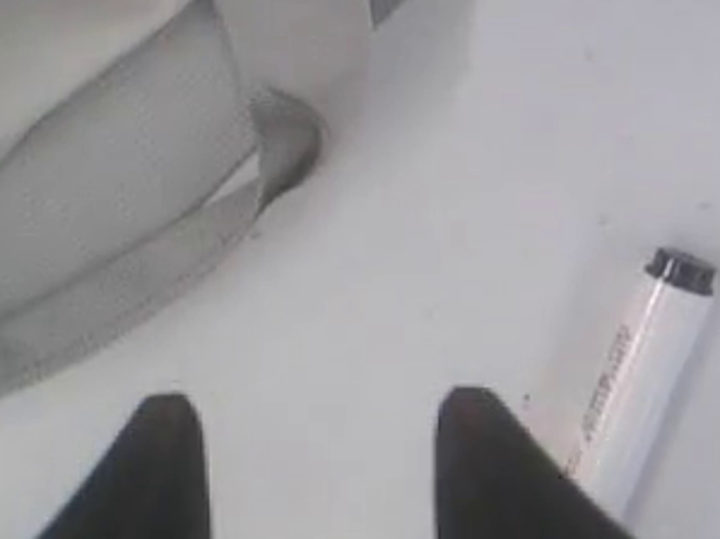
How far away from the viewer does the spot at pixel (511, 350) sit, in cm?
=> about 26.3cm
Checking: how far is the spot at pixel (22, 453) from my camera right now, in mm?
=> about 284mm
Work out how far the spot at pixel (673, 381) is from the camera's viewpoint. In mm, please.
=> about 257mm
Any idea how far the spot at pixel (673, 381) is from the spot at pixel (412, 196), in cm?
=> about 6.7cm
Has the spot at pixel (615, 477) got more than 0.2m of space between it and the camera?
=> yes
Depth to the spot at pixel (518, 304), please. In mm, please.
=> about 261mm
